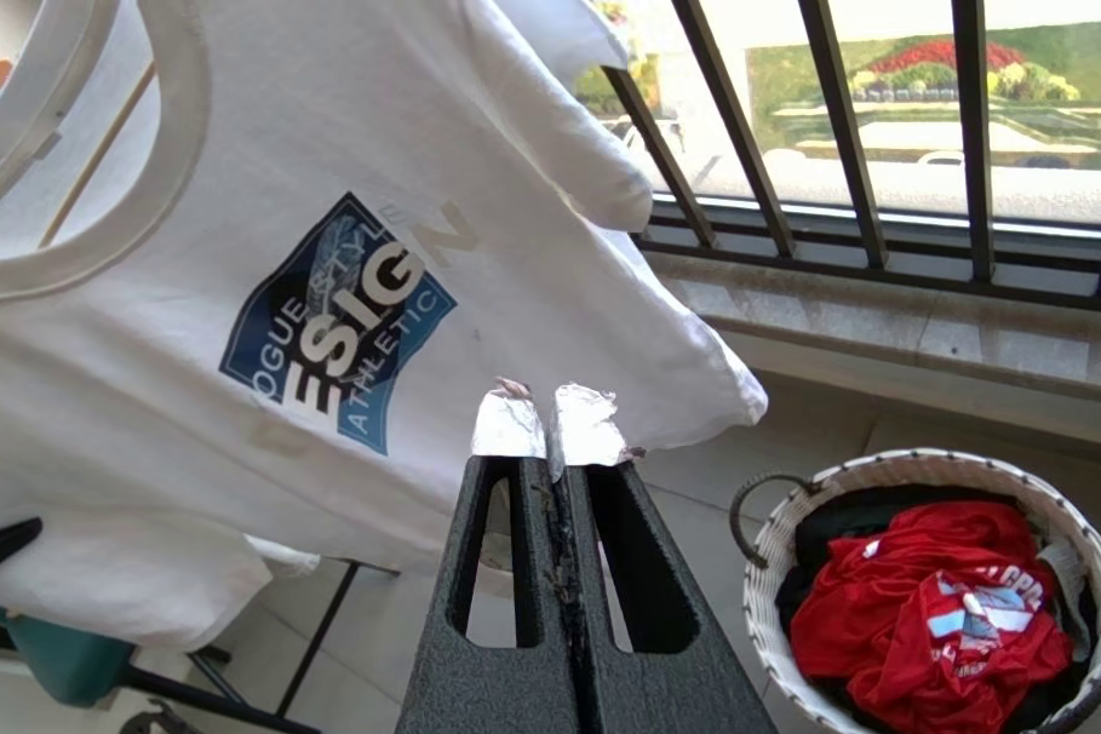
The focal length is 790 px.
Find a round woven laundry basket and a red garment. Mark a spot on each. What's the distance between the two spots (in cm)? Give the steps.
Round woven laundry basket: pixel (916, 464), depth ≈ 94.1 cm
Red garment: pixel (922, 621), depth ≈ 84.7 cm
Offset across the image ≈ 17.4 cm
Depth offset = 94.1 - 84.7 = 9.4 cm
Total distance = sqrt(offset across the image^2 + depth offset^2) = sqrt(17.4^2 + 9.4^2) = 19.8 cm
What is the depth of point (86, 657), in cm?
118.9
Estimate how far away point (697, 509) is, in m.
1.38
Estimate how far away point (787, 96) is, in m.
0.98
